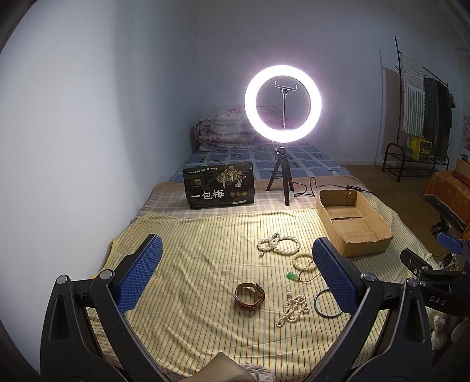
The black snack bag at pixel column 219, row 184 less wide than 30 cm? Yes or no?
yes
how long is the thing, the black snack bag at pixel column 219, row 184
Somewhere around 23.3 cm.
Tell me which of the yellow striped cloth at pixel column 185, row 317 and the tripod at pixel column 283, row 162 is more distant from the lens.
The tripod, by depth.
